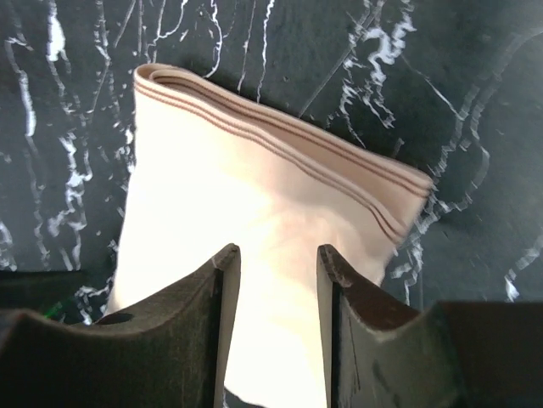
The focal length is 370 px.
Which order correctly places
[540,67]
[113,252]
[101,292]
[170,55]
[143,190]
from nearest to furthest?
[540,67] → [170,55] → [143,190] → [113,252] → [101,292]

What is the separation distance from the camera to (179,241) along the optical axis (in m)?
0.234

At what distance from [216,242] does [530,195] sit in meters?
0.159

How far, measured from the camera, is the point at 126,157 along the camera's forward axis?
241mm

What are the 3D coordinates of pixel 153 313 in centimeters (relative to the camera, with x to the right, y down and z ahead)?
(-2.5, 2.3, 7.9)

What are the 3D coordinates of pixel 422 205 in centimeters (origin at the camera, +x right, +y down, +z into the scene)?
(6.8, 0.1, 16.1)

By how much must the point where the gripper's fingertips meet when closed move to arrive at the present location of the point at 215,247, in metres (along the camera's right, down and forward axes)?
(-0.035, 0.007, 0.072)

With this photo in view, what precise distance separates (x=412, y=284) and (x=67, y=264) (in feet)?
0.993

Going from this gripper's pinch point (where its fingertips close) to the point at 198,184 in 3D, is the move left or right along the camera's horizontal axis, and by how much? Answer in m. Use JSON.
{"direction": "left", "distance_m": 0.041}

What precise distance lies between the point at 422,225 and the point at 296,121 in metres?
0.076

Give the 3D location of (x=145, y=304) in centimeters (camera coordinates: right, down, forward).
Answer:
(-2.9, 2.3, 8.7)

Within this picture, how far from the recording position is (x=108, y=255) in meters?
0.303

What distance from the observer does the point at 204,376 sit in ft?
0.298

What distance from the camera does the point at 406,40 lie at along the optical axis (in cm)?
13.7

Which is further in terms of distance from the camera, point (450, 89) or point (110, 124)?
point (110, 124)

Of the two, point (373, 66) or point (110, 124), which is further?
point (110, 124)

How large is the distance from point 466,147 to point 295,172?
0.241ft

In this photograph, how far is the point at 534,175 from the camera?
13.5cm

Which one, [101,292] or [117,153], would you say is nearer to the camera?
[117,153]

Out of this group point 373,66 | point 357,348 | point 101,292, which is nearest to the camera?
point 357,348

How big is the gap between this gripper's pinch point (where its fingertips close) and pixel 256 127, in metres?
0.059

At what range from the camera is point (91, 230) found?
0.298 metres

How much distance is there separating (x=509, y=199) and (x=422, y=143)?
0.136ft

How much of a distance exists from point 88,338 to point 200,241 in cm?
18.2

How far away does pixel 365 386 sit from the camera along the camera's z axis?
60 millimetres

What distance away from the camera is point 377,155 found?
0.523ft

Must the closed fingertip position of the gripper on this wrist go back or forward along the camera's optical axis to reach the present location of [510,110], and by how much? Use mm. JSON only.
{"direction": "back", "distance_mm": 19}
